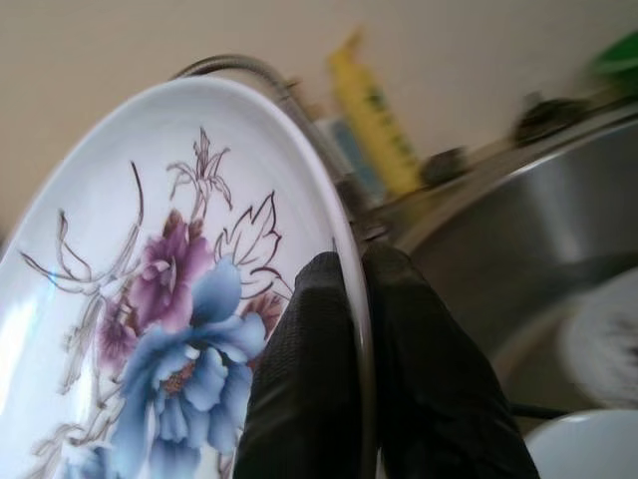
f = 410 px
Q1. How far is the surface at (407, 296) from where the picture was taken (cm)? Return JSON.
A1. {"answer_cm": 6.8}

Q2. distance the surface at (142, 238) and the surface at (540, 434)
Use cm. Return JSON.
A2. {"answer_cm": 25.3}

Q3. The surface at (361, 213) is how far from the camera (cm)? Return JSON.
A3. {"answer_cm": 44.7}

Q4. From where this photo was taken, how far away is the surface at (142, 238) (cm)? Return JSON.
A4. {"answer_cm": 17.1}

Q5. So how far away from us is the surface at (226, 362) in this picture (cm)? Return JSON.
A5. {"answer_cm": 12.1}

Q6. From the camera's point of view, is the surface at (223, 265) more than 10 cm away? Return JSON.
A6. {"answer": true}

